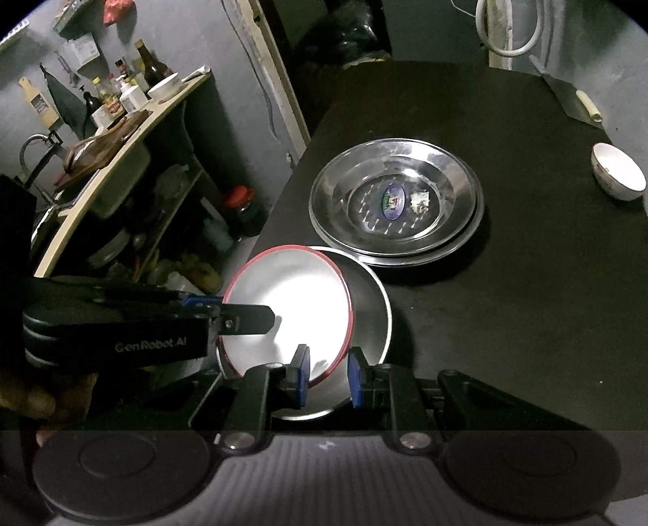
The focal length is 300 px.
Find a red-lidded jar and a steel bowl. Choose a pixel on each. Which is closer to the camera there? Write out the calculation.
Red-lidded jar: at (241, 200), depth ≈ 125.3 cm
Steel bowl: at (390, 198), depth ≈ 29.4 cm
Depths: 29.4 < 125.3
Closer: steel bowl
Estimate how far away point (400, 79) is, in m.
0.46
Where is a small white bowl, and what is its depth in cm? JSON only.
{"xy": [169, 86], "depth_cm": 75.0}
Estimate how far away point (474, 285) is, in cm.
23.8
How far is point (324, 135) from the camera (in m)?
0.40
